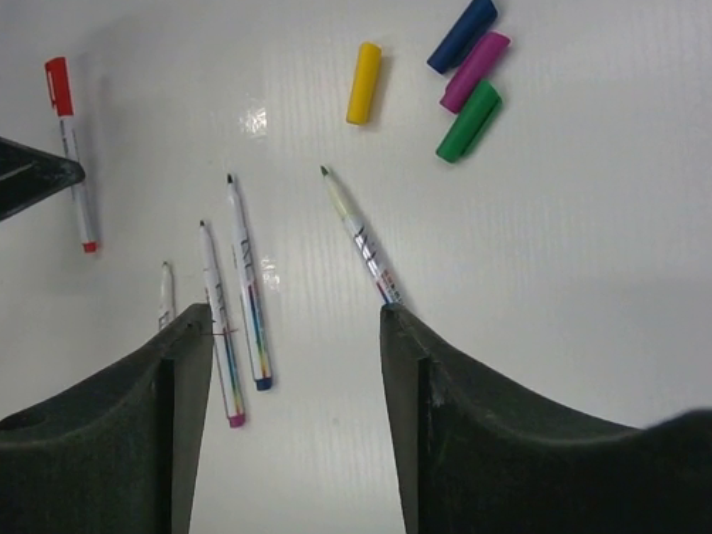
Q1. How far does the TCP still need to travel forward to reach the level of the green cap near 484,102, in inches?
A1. 5.6 inches

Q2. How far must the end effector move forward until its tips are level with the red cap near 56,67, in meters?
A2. 0.277 meters

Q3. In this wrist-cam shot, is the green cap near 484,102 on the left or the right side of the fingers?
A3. Right

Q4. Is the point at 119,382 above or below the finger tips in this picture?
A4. Below

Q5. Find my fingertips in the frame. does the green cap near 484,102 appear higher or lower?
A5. Higher

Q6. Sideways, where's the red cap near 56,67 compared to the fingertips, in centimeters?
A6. 17.6 centimeters left

